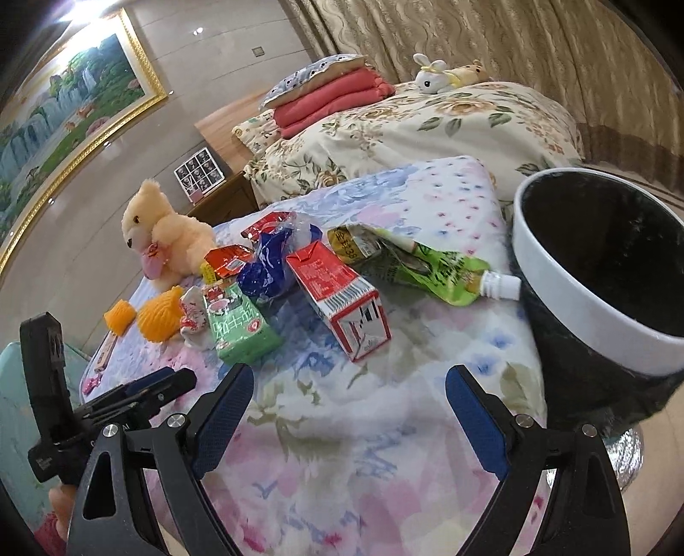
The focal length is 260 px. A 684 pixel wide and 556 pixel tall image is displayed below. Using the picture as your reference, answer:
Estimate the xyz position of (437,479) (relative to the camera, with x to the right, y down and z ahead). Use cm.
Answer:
(4.3, 9.0, 9.9)

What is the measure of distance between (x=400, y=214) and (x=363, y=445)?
0.756ft

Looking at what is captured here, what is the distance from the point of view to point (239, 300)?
0.214 meters

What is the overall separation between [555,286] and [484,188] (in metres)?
0.198

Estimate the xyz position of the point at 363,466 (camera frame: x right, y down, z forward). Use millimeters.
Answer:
(9, 92, 118)

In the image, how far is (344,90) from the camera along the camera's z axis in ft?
3.088

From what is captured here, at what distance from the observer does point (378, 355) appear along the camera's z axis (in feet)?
0.546

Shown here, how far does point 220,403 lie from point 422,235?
212 millimetres

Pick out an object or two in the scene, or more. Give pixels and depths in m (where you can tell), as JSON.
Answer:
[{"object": "blue plastic bag", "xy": [267, 270], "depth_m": 0.203}, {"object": "black liner", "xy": [599, 278]}, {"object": "red-and-white carton", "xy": [342, 300], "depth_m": 0.150}, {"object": "green spouted pouch", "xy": [432, 267], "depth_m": 0.165}]

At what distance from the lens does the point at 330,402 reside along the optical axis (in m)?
0.154

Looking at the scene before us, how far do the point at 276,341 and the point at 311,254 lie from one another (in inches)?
2.89

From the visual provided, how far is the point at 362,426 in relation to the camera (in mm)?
135

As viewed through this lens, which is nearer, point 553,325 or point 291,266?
point 553,325

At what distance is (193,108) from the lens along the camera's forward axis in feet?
3.731

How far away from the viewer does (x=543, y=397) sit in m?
0.107

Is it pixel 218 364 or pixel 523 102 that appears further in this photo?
pixel 523 102

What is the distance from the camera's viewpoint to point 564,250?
205mm

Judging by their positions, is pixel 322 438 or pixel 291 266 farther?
pixel 291 266
